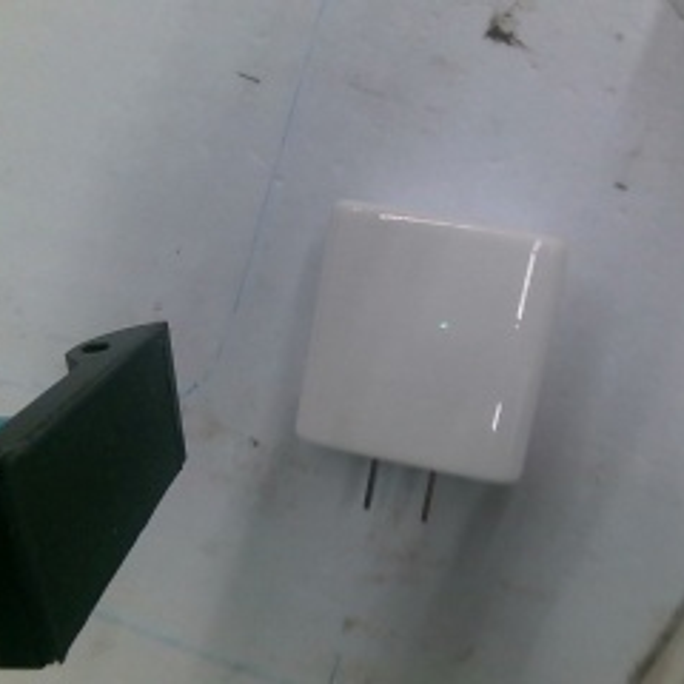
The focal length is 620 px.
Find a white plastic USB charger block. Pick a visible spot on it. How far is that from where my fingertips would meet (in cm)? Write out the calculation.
Where the fingertips would meet: pixel (458, 377), depth ~ 11.2 cm
White plastic USB charger block: pixel (437, 289), depth ~ 13.4 cm
Forward = object depth - fingertip depth = 13.4 - 11.2 = 2.2 cm
Right of the fingertips ~ -0.2 cm
Down from the fingertips ~ -1.8 cm
Distance = sqrt(forward**2 + right**2 + down**2) = sqrt(2.2**2 + (-0.2)**2 + (-1.8)**2) = 2.8 cm
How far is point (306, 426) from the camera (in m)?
0.138
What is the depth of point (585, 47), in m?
0.132
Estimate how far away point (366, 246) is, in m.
0.135
